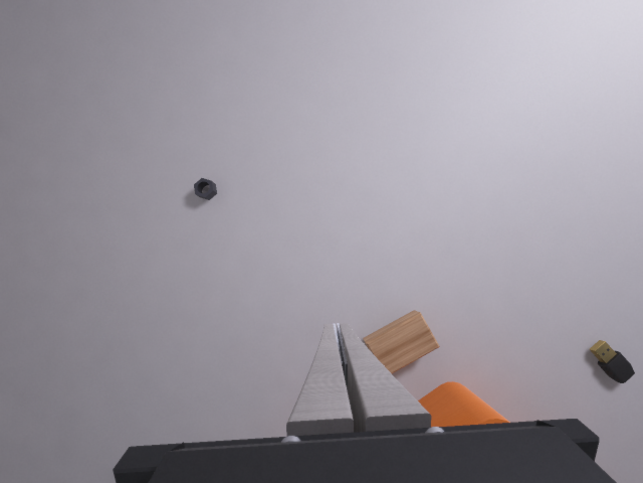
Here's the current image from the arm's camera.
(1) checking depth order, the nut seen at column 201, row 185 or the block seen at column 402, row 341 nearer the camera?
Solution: The block is in front.
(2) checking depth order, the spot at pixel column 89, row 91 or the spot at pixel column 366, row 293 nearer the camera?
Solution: The spot at pixel column 366, row 293 is in front.
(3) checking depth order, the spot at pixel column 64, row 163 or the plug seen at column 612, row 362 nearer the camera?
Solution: The plug seen at column 612, row 362 is in front.
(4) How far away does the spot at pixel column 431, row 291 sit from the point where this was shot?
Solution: I'd say 8.0 inches.
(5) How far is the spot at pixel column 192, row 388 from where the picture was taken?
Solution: That's 7.7 inches.
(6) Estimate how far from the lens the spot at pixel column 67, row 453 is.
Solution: Approximately 7.5 inches.
